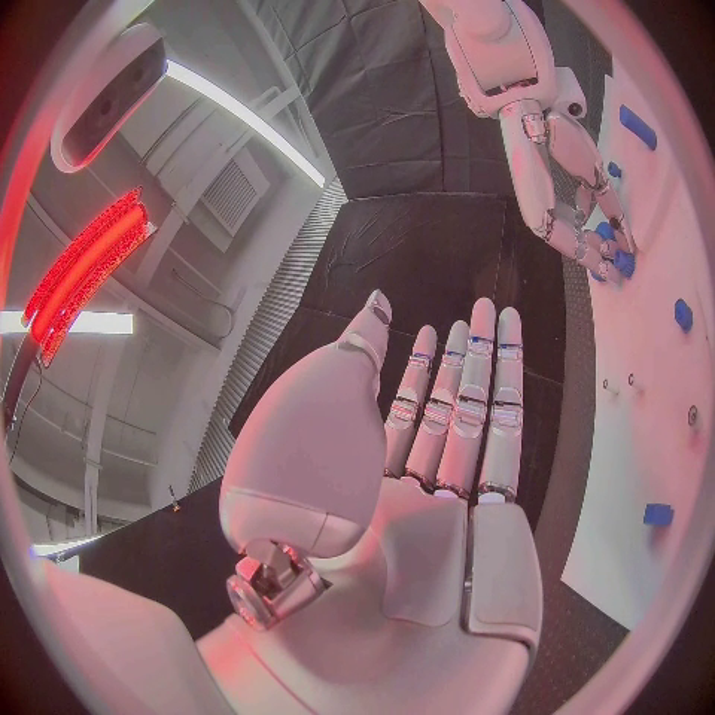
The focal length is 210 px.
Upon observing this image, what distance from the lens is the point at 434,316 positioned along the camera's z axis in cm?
81.8

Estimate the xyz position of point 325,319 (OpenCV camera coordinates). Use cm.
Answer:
(-19.9, -17.1, 109.7)

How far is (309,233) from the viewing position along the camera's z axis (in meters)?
1.548

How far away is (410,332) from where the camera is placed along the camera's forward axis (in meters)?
0.844

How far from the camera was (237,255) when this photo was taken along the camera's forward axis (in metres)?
1.649

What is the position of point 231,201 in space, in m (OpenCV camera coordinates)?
(-1.259, -1.213, 1.518)

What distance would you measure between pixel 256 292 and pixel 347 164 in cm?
114.3

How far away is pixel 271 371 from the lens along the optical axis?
3.744 feet

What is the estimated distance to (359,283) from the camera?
42.19 inches

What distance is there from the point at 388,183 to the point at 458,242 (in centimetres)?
62.2

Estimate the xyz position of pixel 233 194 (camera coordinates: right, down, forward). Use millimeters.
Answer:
(-1245, -1271, 1501)

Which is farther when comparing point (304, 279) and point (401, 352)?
point (304, 279)

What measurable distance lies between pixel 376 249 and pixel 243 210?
1522mm

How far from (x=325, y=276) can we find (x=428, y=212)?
697 mm

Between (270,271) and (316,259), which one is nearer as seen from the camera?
(316,259)

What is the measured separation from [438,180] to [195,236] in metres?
2.011

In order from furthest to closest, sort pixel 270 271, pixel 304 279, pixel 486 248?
1. pixel 270 271
2. pixel 304 279
3. pixel 486 248

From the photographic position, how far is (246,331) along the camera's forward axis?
1503 millimetres

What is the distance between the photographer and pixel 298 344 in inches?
44.16

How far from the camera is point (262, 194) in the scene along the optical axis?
5.632 ft

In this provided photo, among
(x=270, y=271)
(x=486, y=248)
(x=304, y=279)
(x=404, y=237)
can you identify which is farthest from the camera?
(x=270, y=271)

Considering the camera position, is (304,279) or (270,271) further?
(270,271)

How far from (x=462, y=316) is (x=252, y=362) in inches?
51.33
